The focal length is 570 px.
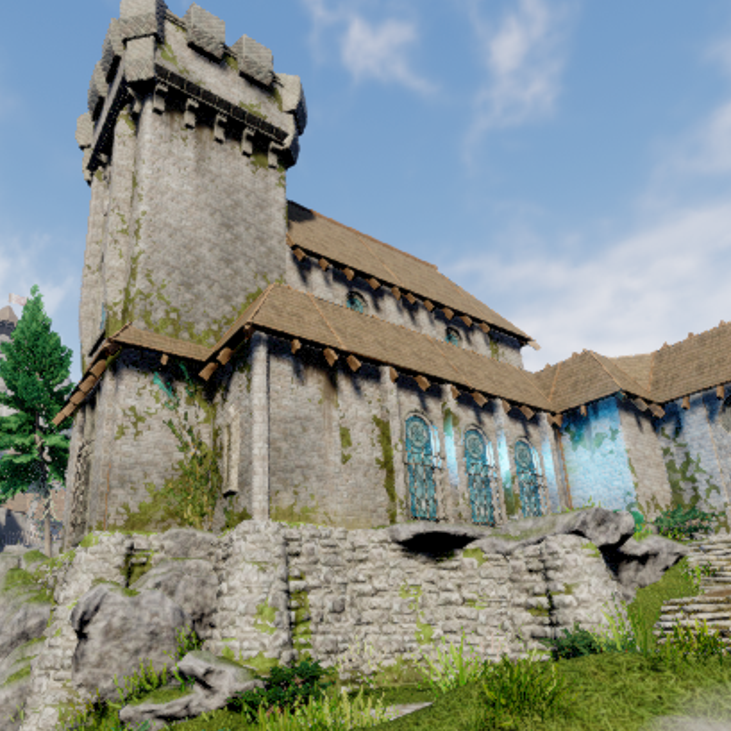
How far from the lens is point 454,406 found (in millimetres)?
21339

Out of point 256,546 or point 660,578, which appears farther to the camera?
point 660,578

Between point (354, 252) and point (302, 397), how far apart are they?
11.9 metres

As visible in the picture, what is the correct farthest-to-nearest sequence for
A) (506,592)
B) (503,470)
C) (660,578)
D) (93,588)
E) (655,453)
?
(655,453) > (503,470) > (660,578) > (506,592) > (93,588)

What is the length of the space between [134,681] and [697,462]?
22.3m

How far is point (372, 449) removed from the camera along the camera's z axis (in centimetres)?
1854

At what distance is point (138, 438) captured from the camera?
55.2 feet

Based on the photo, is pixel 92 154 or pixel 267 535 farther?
pixel 92 154

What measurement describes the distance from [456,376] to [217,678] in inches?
574

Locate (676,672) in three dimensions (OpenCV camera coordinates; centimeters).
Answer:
(299, 296, 526)

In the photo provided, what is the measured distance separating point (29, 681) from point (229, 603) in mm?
5621

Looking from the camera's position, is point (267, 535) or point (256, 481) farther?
point (256, 481)

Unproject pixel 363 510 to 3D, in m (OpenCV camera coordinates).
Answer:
(-0.07, 4.56, 17.35)

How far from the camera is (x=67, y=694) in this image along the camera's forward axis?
1186 centimetres

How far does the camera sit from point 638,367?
27500 millimetres

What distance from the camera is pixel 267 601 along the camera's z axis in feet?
42.5

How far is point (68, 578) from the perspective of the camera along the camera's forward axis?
45.7 ft

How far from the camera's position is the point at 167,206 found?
823 inches

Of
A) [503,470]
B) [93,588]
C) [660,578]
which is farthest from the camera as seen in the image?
[503,470]

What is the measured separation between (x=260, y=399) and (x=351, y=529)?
15.5 ft

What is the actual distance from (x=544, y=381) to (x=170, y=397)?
1793 centimetres

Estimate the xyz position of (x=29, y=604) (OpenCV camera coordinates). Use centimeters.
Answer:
(-1017, 724, 1605)

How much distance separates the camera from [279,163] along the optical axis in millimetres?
25479
